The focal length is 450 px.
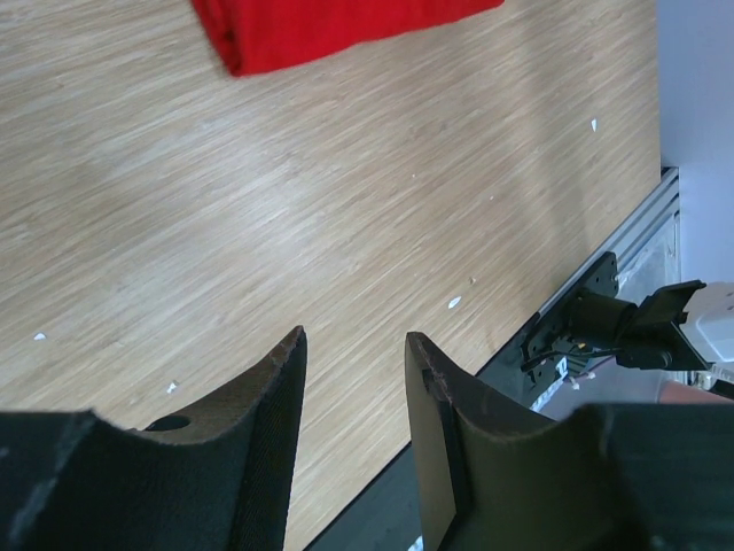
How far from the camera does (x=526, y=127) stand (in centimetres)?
43.6

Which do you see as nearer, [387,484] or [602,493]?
[602,493]

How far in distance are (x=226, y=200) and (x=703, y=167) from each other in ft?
2.236

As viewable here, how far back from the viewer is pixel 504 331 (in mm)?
484

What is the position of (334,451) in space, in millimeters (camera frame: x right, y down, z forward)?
(-28, 143, 371)

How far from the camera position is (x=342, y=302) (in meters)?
0.344

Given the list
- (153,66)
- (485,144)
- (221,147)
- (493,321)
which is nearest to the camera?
(153,66)

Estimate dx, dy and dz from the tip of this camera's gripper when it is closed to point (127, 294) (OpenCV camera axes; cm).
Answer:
(-13.2, -0.9, 10.2)

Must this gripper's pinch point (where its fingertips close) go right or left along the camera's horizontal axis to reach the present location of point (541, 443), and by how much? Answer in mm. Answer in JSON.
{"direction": "right", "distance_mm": 20}

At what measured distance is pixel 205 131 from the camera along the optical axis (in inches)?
10.19

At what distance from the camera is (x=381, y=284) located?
0.364 metres

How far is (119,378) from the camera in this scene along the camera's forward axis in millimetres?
258

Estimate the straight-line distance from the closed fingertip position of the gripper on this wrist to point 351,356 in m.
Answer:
0.216

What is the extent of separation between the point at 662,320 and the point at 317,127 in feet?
1.239

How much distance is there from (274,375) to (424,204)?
0.972 ft

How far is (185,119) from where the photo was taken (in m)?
0.251

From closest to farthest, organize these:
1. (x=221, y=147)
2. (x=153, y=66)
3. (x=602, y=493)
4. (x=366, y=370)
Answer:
1. (x=602, y=493)
2. (x=153, y=66)
3. (x=221, y=147)
4. (x=366, y=370)

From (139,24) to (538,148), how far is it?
36.7cm

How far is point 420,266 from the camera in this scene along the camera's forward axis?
1.270 feet

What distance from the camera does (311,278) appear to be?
32.3 cm

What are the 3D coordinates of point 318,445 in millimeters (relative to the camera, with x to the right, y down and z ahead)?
(-40, 134, 359)

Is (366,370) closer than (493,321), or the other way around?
(366,370)

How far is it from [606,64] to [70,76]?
517mm

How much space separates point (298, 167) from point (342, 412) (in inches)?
7.78

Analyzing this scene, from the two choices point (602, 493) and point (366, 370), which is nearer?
point (602, 493)

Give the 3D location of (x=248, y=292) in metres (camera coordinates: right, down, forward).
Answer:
(-0.079, 0.009, 0.296)

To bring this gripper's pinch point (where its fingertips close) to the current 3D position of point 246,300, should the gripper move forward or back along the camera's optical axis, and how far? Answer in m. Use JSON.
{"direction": "forward", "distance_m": 0.147}
